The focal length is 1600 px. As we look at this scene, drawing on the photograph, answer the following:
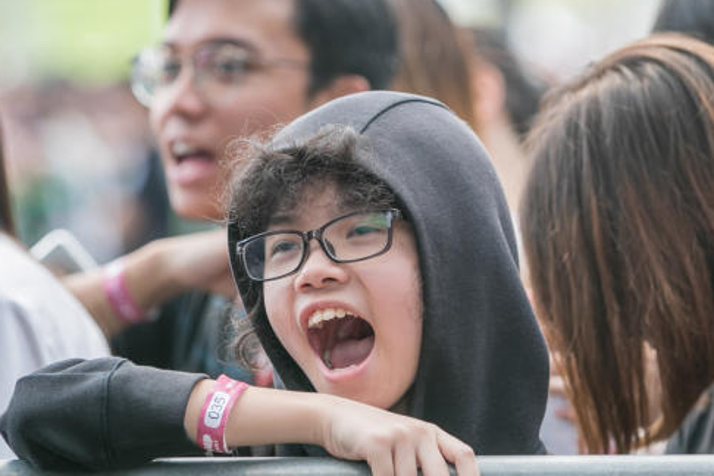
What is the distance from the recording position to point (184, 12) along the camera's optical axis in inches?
171

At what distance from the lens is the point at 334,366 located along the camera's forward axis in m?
2.74

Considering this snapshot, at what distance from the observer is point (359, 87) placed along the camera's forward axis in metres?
4.44

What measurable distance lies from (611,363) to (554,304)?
0.17 m

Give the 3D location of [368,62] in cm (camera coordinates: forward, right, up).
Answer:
(449, 3, 49)

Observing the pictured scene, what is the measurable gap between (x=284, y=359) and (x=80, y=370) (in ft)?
1.52

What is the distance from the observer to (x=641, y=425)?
3150 millimetres

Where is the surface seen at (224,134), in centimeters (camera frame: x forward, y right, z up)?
(424, -35, 28)

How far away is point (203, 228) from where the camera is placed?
31.2 feet

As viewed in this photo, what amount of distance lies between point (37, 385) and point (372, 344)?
0.57 m

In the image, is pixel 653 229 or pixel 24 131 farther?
pixel 24 131

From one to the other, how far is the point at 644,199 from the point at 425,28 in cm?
217

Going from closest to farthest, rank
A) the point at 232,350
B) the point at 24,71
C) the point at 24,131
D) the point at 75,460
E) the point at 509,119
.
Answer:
the point at 75,460 < the point at 232,350 < the point at 509,119 < the point at 24,131 < the point at 24,71

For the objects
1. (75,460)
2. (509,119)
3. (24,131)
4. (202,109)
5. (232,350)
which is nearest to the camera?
(75,460)

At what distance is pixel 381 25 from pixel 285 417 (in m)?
2.29

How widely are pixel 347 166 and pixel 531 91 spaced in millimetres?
4136

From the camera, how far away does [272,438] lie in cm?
242

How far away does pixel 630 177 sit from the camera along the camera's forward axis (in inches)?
124

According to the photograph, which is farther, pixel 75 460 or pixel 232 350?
pixel 232 350

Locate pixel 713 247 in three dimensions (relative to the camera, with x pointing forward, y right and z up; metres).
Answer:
(3.11, 0.69, -0.02)

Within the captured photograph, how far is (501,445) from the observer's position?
104 inches

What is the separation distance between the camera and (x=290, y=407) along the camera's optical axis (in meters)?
2.43

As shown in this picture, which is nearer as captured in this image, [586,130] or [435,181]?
[435,181]
